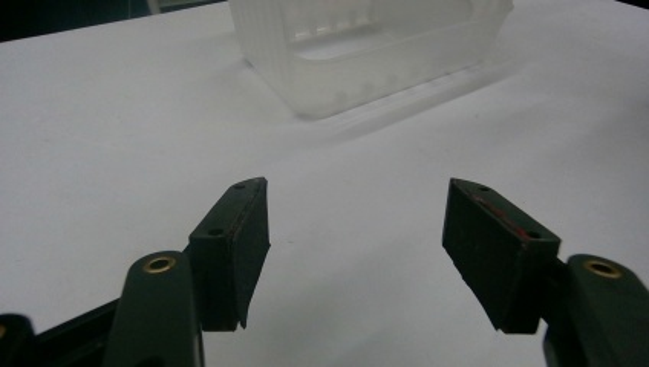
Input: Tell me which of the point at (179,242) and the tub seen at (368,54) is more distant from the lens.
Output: The tub seen at (368,54)
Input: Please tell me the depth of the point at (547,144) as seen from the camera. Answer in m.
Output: Roughly 0.249 m
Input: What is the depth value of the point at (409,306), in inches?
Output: Roughly 6.4 in
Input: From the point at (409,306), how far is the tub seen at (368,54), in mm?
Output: Roughly 166 mm
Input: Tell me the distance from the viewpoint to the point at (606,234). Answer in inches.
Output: Roughly 7.7 in
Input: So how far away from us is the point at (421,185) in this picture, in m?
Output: Roughly 0.215 m
